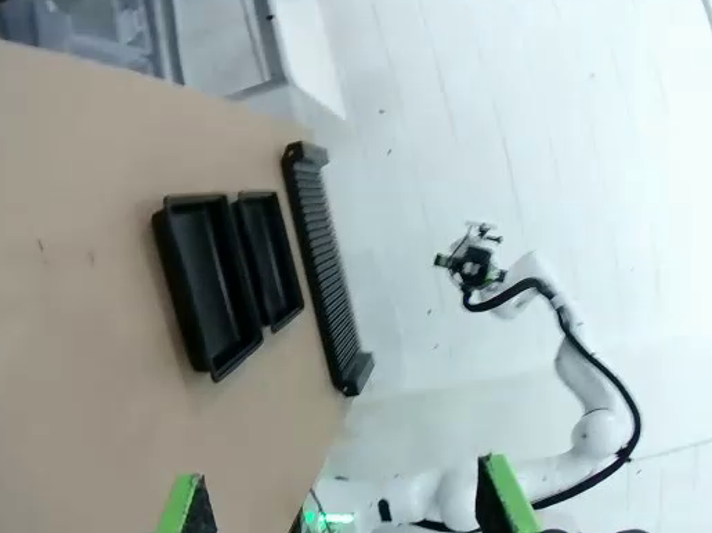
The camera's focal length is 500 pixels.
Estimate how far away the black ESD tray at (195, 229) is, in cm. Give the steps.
True size ≈ 18.9 cm
Edge pixels: (186, 196), (231, 371)
Size in pixels = √((231 - 186)² + (371 - 196)²) = 181 px
Depth = focal length × true size / size in pixels = 500 × 18.9 / 181 = 52.2 cm
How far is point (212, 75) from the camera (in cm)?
202.8
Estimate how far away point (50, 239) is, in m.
0.321
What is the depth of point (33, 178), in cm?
30.8
